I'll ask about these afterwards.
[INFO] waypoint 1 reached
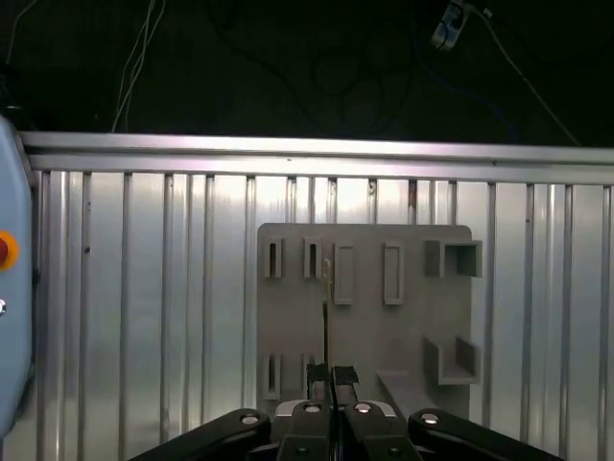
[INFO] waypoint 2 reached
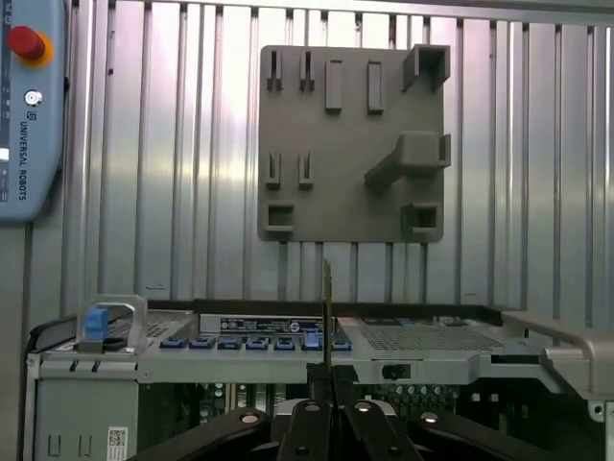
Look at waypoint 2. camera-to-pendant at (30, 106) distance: 15.0 in.
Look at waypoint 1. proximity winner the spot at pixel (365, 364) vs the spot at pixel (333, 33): The spot at pixel (365, 364).
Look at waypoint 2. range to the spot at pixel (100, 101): 16.5 in.
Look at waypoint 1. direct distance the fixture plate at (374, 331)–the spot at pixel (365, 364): 1.3 in.
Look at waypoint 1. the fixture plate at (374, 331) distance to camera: 14.4 in.
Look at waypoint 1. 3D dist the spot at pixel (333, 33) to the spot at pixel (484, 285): 43.0 in.
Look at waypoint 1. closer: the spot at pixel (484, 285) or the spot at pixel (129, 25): The spot at pixel (484, 285).
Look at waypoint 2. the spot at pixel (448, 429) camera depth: 4.0 in.
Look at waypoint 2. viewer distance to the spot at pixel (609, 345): 10.5 in.
